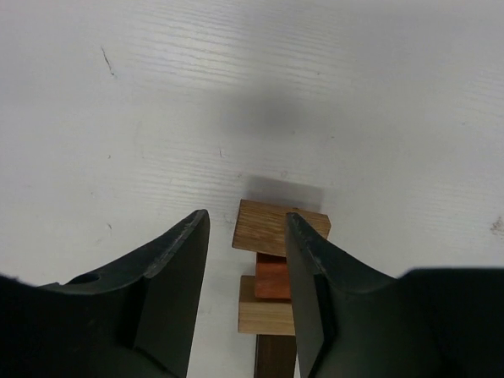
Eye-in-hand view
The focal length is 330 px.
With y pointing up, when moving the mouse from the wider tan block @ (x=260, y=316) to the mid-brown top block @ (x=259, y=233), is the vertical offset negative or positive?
positive

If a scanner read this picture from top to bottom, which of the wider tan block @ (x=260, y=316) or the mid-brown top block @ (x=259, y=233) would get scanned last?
the wider tan block

